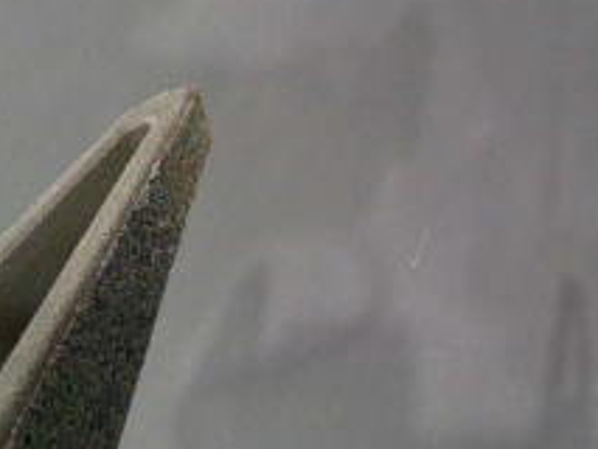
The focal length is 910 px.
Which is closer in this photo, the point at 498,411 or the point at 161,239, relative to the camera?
the point at 161,239

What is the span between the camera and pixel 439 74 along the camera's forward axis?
12.33 inches

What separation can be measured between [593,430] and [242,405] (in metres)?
0.12

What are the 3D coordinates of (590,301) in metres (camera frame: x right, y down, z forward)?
(0.102, 0.027, 0.308)

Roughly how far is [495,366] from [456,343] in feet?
0.05

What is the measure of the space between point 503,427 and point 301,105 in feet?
0.42

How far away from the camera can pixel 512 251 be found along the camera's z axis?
1.015ft

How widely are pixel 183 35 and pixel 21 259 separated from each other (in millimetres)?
225

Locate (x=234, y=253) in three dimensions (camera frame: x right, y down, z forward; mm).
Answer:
(-19, 9, 308)

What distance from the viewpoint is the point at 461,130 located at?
0.31 meters

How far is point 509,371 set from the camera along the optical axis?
1.003 feet

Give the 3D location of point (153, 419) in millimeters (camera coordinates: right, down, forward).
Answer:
(-43, 60, 304)

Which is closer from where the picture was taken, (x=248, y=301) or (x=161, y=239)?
(x=161, y=239)

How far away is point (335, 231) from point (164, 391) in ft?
0.24

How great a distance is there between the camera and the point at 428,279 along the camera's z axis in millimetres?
308

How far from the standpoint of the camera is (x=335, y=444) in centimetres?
30.4

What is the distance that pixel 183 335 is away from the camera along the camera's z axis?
30.6 centimetres

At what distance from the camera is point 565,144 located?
0.31 m

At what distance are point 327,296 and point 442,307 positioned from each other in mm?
39

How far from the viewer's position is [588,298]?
308 mm
